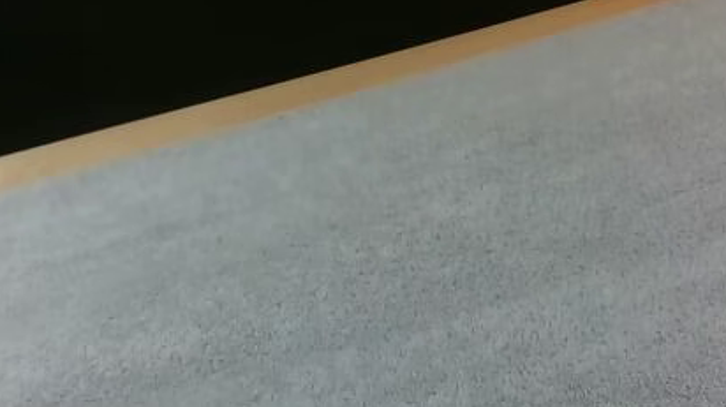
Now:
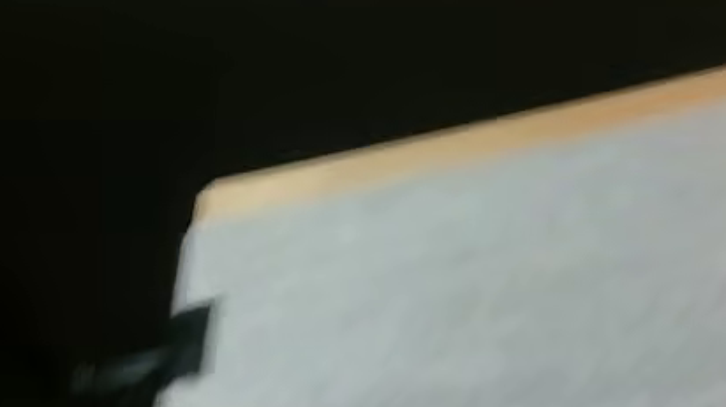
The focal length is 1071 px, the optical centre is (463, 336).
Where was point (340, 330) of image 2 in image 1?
[8, 327]
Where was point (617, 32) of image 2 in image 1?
[336, 42]
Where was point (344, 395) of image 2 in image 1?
[9, 394]
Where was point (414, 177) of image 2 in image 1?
[101, 167]
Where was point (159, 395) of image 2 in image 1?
out of view
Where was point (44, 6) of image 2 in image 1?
out of view
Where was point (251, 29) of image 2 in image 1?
out of view
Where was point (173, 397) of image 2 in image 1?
out of view
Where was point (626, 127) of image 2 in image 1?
[330, 102]
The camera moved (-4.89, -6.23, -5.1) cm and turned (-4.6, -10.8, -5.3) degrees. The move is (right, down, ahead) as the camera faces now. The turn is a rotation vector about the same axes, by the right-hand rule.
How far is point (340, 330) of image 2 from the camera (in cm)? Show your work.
Same point in image 1: (8, 327)
Lens distortion: small
With the camera's turn undone = (8, 327) rotated by (4.6, 10.8, 5.3) degrees = (236, 213)
Disparity in y = 213 − 330 = -117 px
Pixels from centre = 213 − 336 = -123 px
Depth = (focal length × move down − pixels from centre × move ahead) ÷ disparity = (1071 × (-6.23) − (-123) × (-5.1)) ÷ (-117) = (-6672.33 − 627.3) ÷ (-117) = -7299.63 ÷ (-117) = 62.4 cm
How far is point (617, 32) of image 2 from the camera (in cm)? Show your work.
Same point in image 1: (336, 42)
Lens distortion: small
With the camera's turn undone = (336, 42) rotated by (4.6, 10.8, 5.3) degrees = (570, -53)
Disparity in y = -53 − 32 = -85 px
Pixels from centre = -53 − 336 = -389 px
Depth = (focal length × move down − pixels from centre × move ahead) ÷ disparity = (1071 × (-6.23) − (-389) × (-5.1)) ÷ (-85) = (-6672.33 − 1983.9) ÷ (-85) = -8656.23 ÷ (-85) = 101.8 cm
